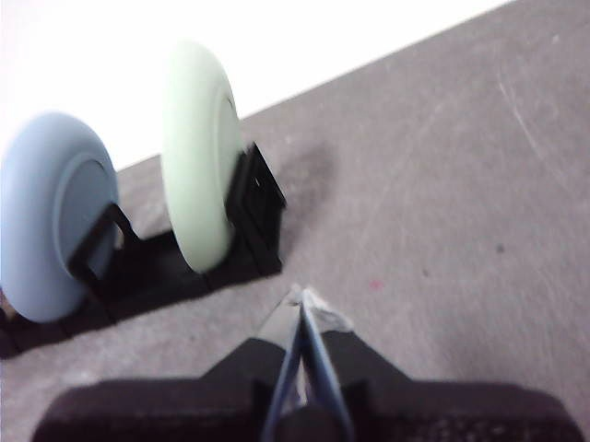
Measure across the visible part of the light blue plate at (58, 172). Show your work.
True size ≈ 18.9 cm
Edges: (58, 319), (59, 113)
Size in the image = sqrt((59 - 58)^2 + (319 - 113)^2) = 206 px
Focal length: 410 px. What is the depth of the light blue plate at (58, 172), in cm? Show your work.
Distance = focal length * true size / size in the image = 410 * 18.9 / 206 = 37.6 cm
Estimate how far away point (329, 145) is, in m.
0.538
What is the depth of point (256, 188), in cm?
39.3
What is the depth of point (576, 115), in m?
0.375
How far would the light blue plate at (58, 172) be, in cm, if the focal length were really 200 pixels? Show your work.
Distance = focal length * true size / size in the image = 200 * 18.9 / 206 = 18.3 cm
